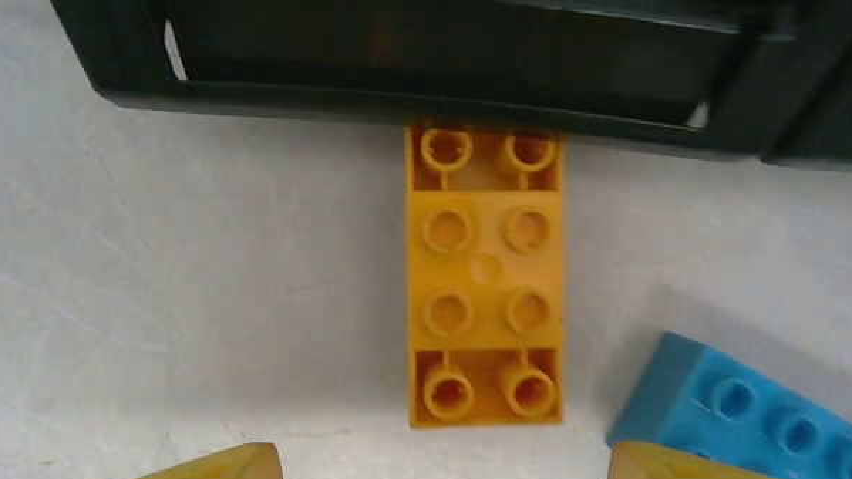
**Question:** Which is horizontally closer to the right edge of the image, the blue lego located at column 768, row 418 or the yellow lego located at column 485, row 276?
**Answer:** the blue lego

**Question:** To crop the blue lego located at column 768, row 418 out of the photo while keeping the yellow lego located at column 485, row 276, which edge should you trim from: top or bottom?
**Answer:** bottom

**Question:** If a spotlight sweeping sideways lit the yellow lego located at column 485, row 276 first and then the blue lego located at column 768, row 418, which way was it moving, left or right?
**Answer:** right

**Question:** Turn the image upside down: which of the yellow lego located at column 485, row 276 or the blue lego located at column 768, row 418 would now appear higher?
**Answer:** the blue lego

